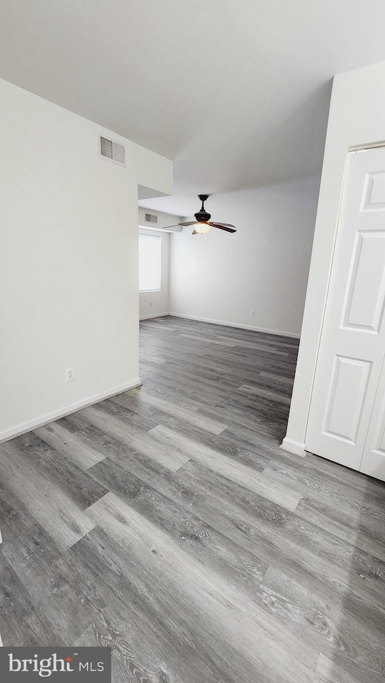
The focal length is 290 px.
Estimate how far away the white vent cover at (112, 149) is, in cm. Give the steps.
Endpoints: (100, 136), (124, 165)
True span ~ 32.7 cm
Apparent span = sqrt((124 - 100)**2 + (165 - 136)**2) = 38 px
Distance from the camera = focal length * true span / apparent span = 290 * 32.7 / 38 = 249.6 cm
